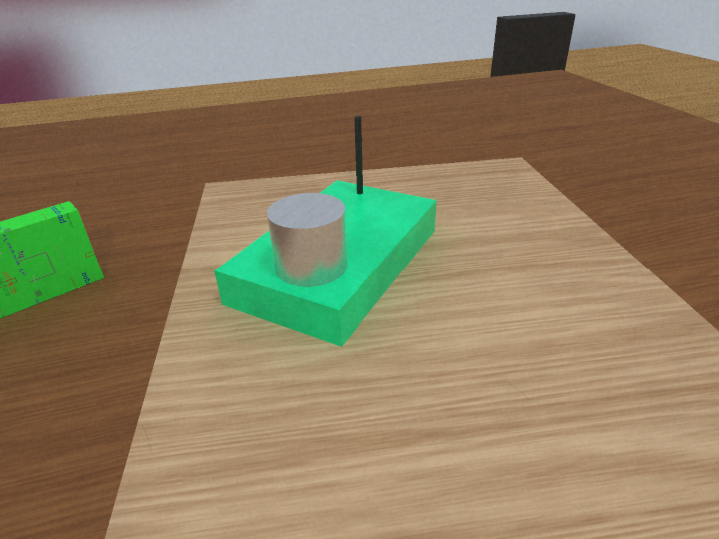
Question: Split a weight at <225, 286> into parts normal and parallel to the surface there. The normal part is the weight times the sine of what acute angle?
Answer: 0°

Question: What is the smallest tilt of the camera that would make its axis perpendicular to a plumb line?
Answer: 34°

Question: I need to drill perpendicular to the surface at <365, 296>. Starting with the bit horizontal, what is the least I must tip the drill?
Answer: 0°

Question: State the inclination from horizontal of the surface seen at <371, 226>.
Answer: 0°

